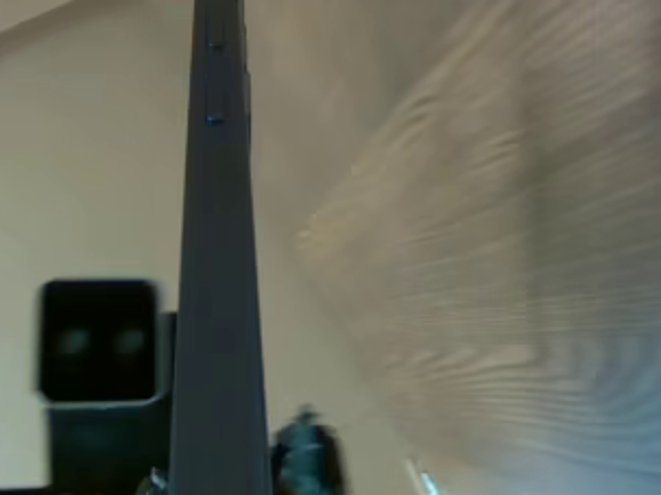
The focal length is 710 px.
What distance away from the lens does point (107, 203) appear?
0.865 metres

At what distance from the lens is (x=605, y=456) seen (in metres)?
0.430

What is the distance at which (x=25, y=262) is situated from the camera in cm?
83.3

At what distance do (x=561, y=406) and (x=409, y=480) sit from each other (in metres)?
0.472

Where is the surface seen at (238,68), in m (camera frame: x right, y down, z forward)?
(-0.015, -0.030, 0.116)

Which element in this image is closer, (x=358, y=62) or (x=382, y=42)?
(x=382, y=42)

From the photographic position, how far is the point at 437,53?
36.8 centimetres

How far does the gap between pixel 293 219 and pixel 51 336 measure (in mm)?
595

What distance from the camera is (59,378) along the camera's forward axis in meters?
0.215

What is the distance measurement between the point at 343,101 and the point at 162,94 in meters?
0.468

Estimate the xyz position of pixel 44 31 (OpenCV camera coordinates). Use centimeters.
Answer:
(-37.6, -28.4, 89.0)

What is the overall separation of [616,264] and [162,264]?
63.2 centimetres

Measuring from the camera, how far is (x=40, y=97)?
874 millimetres

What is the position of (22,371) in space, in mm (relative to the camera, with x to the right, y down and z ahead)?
(-370, 149, 809)

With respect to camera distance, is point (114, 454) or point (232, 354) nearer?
point (232, 354)

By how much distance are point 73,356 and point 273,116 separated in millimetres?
481

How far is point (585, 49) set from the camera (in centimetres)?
27.7

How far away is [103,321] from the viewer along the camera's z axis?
8.87 inches

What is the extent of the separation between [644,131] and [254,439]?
0.243 meters

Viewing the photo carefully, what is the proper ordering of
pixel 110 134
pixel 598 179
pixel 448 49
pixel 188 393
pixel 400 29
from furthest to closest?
1. pixel 110 134
2. pixel 400 29
3. pixel 448 49
4. pixel 598 179
5. pixel 188 393

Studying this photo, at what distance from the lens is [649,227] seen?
0.297 metres

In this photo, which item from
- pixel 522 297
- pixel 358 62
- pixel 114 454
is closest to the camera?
pixel 114 454

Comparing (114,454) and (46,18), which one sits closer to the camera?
(114,454)
